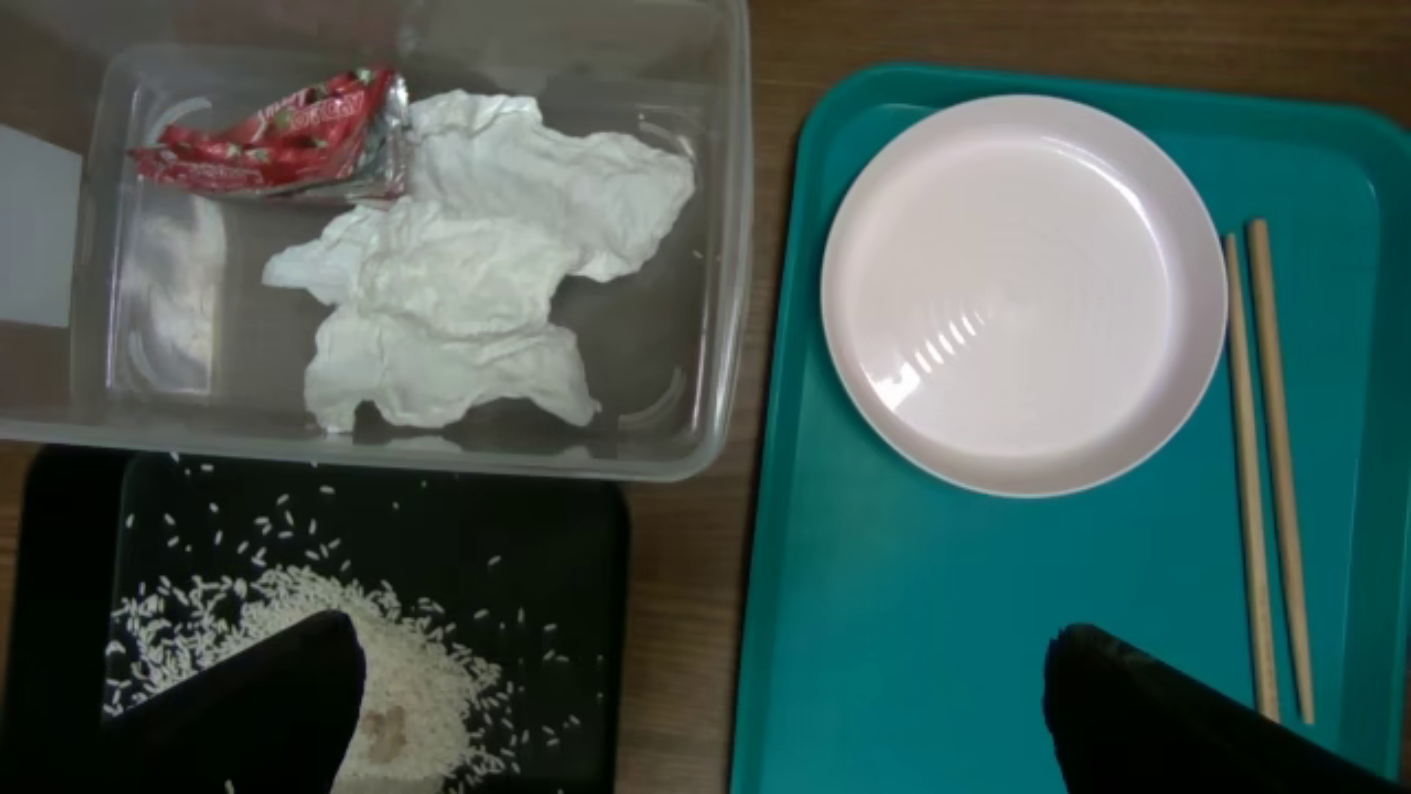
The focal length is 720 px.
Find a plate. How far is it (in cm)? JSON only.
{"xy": [1026, 263], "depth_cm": 34.8}
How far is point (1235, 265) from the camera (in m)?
0.349
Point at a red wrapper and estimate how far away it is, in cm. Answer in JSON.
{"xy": [316, 151], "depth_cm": 31.8}
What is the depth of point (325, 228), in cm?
34.6
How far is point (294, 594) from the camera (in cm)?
34.6
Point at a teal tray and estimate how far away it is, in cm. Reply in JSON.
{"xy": [922, 581], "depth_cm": 34.7}
